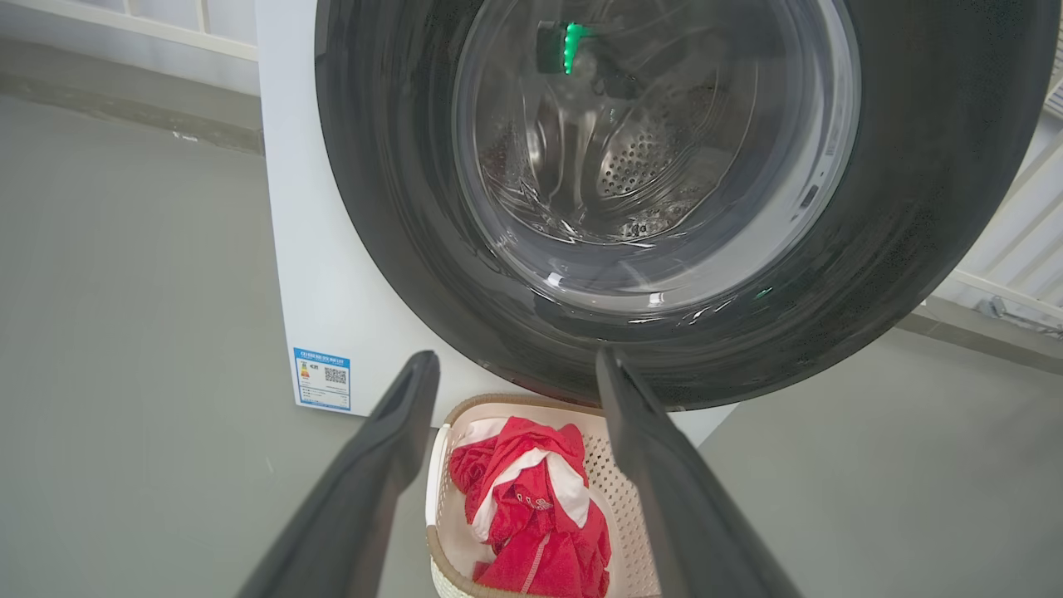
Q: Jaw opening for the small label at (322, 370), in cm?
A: around 7.0 centimeters
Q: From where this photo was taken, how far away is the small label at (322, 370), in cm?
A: around 52.7 centimeters
